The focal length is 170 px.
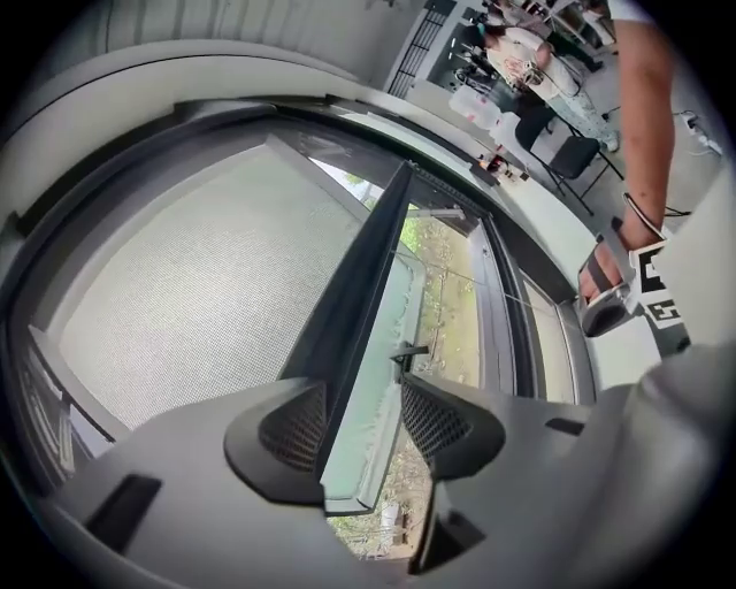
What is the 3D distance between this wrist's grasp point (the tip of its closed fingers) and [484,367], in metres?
0.298

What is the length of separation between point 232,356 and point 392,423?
386 millimetres

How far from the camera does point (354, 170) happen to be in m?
0.499

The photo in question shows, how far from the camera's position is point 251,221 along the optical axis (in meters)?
0.350

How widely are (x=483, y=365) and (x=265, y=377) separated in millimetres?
419

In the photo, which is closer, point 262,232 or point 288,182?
point 262,232

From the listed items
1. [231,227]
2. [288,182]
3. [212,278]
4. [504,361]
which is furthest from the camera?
[288,182]

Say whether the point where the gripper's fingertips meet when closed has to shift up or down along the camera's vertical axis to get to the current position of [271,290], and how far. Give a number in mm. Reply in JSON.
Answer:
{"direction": "up", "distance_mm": 58}

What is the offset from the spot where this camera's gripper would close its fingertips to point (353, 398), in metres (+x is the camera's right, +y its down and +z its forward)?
(-0.035, 0.192, 0.255)

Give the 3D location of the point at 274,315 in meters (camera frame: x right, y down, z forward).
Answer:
(-0.183, 0.047, 0.325)

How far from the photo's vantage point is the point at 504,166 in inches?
47.50

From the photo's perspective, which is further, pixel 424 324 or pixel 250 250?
pixel 424 324

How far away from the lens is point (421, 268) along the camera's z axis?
2.217 feet

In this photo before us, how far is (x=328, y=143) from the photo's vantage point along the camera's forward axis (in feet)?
1.425

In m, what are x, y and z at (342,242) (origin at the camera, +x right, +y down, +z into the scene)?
(-0.070, -0.152, 0.509)

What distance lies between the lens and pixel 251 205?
0.360 m

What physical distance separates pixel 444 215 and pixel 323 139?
45.4cm

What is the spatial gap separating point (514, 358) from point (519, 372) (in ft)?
0.072

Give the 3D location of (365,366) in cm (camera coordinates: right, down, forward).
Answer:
(-0.1, 18.3, 40.9)

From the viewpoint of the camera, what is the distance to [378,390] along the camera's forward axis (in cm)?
40.8

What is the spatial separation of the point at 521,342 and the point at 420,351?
0.697ft

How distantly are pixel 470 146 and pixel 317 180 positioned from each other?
9.280 ft

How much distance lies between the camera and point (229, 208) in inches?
12.66

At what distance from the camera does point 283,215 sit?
411 millimetres

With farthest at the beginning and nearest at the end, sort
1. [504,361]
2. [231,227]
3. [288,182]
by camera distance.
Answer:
1. [288,182]
2. [231,227]
3. [504,361]

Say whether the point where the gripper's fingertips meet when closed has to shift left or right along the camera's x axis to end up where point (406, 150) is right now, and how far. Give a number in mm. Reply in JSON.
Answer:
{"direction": "right", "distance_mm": 110}

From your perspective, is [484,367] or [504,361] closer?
[504,361]
